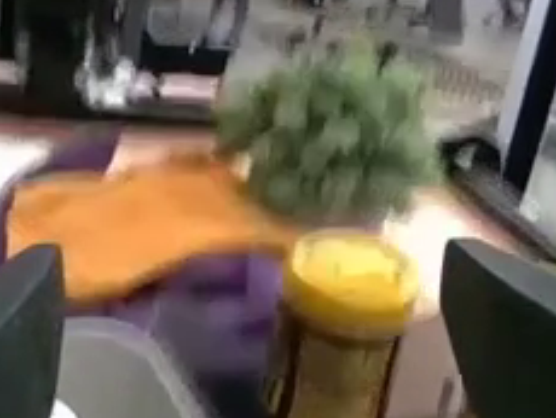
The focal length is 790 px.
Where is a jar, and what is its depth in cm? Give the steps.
Pixel: (351, 281)
Edge pixels: (269, 362), (387, 388)
Apparent size = √((387 − 269)² + (388 − 362)²) = 121 px
Actual size ≈ 4.4 cm
Distance = focal length × actual size / apparent size = 790 × 4.4 / 121 = 28.7 cm
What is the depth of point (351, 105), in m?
0.478
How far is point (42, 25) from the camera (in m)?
0.744
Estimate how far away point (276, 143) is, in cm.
47.5
